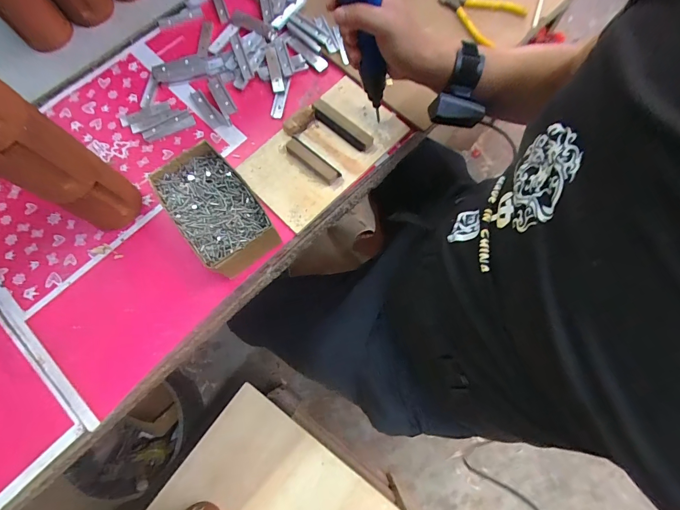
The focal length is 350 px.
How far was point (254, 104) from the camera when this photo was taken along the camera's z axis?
561mm

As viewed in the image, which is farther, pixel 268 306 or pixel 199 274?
pixel 268 306

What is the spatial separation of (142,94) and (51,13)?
17.5 cm

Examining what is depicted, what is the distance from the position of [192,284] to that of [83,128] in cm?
31.0

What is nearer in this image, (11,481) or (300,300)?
(11,481)

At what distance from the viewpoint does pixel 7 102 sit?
0.327 meters

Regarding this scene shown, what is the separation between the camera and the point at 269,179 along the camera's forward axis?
52.1cm

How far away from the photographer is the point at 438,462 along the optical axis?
1.022 m

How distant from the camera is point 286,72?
1.865 ft

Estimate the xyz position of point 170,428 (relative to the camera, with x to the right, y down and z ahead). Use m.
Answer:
(-0.418, 0.428, 0.868)

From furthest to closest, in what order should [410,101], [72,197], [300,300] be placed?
[300,300]
[410,101]
[72,197]

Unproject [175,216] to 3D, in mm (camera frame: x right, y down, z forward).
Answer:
(-220, -52, 472)

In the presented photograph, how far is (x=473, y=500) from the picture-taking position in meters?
0.994

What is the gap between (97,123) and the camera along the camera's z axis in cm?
54.8

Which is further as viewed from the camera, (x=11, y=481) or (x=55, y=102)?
(x=55, y=102)

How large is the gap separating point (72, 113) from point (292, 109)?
13.47 inches

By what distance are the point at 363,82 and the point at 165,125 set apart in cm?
31.0

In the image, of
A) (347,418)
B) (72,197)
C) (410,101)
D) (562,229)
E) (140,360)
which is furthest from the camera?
(347,418)

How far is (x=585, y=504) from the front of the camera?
96.9 centimetres

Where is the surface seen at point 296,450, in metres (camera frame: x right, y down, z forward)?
(-0.081, 0.366, 0.658)

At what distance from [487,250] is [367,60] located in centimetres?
27.5

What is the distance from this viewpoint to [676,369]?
0.184 meters

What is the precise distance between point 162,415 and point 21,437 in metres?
0.473
